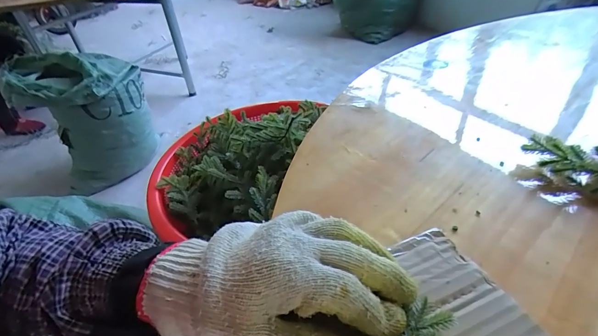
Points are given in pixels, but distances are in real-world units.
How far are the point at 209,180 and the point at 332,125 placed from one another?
0.231 meters

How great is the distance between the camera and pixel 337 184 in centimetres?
33.3

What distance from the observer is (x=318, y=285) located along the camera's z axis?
0.190m

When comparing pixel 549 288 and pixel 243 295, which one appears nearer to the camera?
pixel 243 295

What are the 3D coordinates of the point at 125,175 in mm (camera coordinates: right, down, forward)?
(-773, 34, 1439)

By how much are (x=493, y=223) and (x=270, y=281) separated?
200mm

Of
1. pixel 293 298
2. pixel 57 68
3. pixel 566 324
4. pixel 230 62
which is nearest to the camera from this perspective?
pixel 293 298

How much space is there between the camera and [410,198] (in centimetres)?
31.1

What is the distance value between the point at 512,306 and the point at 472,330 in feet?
0.109

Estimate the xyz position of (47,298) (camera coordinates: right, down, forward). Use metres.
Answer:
(-0.187, 0.097, 0.240)

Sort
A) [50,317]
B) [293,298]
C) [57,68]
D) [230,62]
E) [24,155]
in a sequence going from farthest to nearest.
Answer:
[230,62], [24,155], [57,68], [50,317], [293,298]

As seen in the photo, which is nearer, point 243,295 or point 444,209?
point 243,295

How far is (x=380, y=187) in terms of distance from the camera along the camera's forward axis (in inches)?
12.76

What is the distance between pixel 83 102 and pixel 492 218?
1.307 meters

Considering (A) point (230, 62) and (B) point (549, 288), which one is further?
(A) point (230, 62)

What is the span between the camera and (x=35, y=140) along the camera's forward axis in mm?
1746

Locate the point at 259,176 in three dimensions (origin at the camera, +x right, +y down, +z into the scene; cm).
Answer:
(-5.7, 1.2, 47.0)

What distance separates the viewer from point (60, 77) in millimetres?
1173

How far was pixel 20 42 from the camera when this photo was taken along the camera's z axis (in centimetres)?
198.0

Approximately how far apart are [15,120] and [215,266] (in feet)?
7.253

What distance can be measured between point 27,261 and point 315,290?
0.247 metres

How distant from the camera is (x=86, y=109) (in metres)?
1.212

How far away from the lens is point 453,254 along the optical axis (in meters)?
0.257
